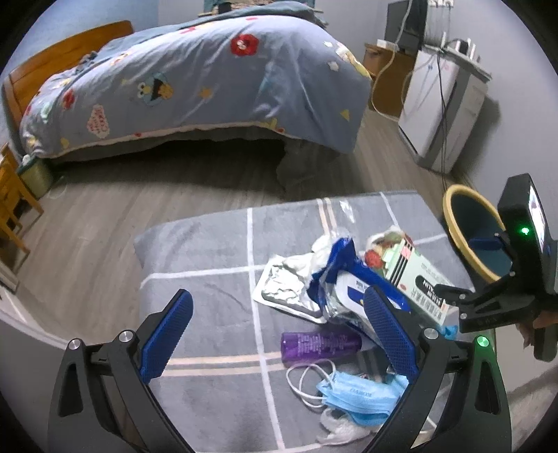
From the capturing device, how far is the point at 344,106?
1.568 feet

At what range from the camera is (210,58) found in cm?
42.4

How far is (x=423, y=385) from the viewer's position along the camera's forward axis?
0.132 feet

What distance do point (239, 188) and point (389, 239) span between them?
53.3 cm

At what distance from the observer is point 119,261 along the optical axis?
0.511m

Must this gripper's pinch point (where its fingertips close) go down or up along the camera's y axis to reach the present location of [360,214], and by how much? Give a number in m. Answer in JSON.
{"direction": "up", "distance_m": 0.062}

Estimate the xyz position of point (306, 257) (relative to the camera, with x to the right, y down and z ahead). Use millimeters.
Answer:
(37, 37, 285)

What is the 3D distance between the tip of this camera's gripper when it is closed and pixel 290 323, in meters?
0.134

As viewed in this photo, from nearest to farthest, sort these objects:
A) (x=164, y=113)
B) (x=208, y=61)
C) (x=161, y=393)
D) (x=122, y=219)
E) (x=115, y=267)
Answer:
(x=161, y=393)
(x=208, y=61)
(x=115, y=267)
(x=164, y=113)
(x=122, y=219)

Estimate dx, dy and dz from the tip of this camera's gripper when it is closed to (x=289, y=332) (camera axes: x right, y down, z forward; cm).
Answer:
(1.1, 7.6, 8.2)

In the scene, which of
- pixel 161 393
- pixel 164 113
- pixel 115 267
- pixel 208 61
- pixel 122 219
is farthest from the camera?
pixel 122 219

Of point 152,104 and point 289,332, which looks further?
point 152,104

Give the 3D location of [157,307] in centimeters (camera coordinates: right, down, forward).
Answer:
(-15.9, 10.1, 23.4)

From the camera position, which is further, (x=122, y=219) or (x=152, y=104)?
(x=122, y=219)

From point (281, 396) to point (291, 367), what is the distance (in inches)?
1.51

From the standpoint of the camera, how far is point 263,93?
18.88 inches

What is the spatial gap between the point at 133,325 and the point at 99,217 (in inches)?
18.50

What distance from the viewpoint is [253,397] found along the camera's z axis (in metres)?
0.183

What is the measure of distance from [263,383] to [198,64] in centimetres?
71.1

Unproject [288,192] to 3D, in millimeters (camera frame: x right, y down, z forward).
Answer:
(30, -122, 691)

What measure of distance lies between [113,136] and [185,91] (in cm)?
39.6

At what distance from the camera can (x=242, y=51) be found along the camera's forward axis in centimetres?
41.1

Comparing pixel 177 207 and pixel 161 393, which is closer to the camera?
pixel 161 393

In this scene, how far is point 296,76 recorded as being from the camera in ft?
1.436

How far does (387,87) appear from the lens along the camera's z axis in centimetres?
107.4

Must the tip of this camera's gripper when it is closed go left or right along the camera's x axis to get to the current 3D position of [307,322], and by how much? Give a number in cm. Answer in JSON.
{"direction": "right", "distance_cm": 3.4}

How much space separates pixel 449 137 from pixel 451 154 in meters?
0.104
